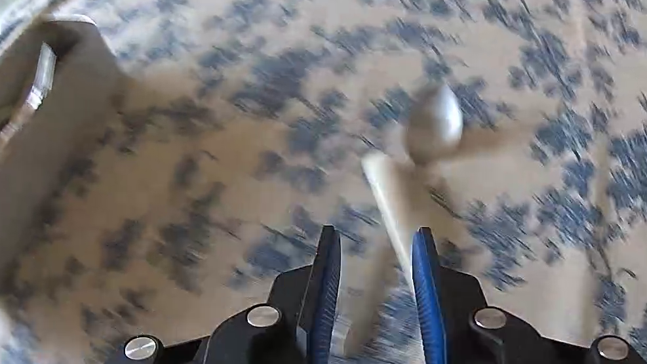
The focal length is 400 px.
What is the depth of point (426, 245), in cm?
10.8
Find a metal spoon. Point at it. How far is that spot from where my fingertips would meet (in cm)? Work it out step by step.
Where the fingertips would meet: pixel (379, 253), depth ≈ 12.9 cm
Metal spoon: pixel (434, 121), depth ≈ 22.1 cm
Forward = object depth - fingertip depth = 22.1 - 12.9 = 9.2 cm
Right of the fingertips ≈ 3.1 cm
Down from the fingertips ≈ -4.8 cm
Total distance = √(forward² + right² + down²) = √(9.2² + 3.1² + (-4.8)²) = 10.8 cm
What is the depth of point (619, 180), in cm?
19.0
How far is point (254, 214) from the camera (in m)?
0.19
